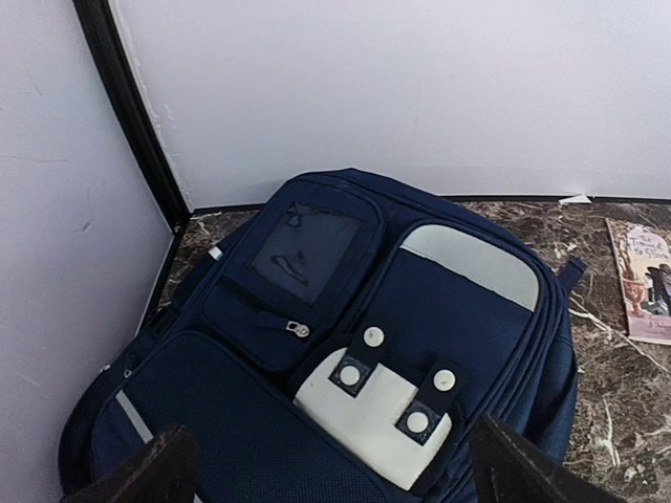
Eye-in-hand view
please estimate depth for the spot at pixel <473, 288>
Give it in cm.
The depth is 23.9cm.

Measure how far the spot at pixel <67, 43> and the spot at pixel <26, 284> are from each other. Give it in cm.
approx 26.6cm

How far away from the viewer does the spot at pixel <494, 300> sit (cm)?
Maybe 23.0cm.

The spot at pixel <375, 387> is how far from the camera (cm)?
It's about 23.7cm away.

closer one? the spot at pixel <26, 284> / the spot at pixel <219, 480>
The spot at pixel <219, 480>, I think.

